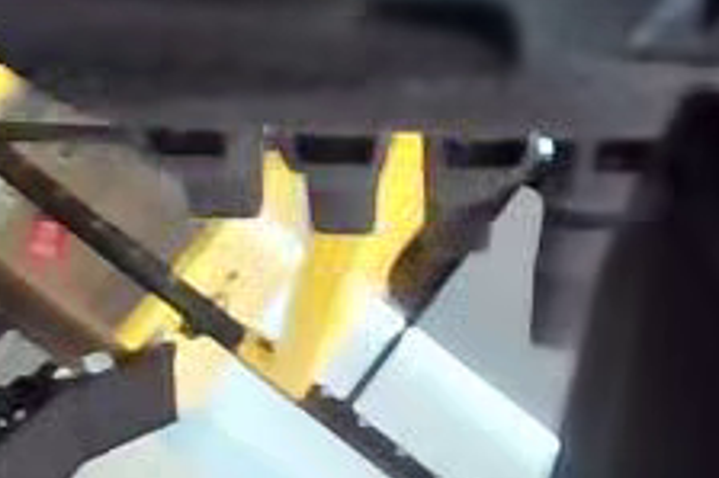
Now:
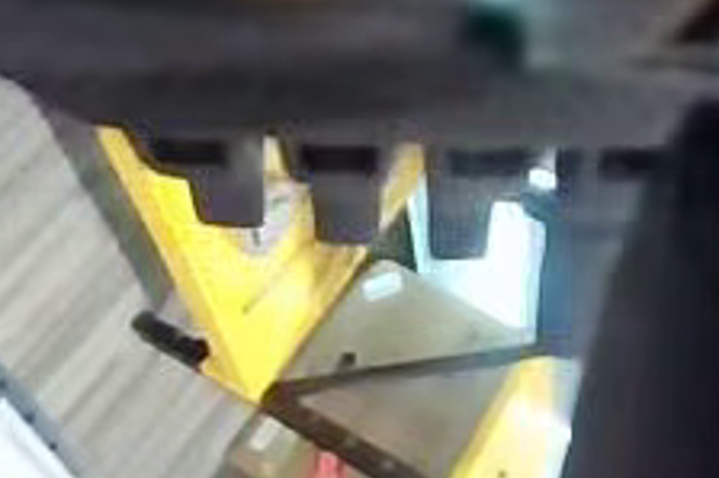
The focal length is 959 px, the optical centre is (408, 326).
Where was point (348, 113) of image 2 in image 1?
on the gripper
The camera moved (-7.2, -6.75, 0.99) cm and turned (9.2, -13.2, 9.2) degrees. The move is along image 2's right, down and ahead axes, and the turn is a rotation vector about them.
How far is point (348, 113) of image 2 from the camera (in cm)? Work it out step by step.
In image 1: it moves with the camera, so can't triangulate
Depth by eye: about 7.0 cm
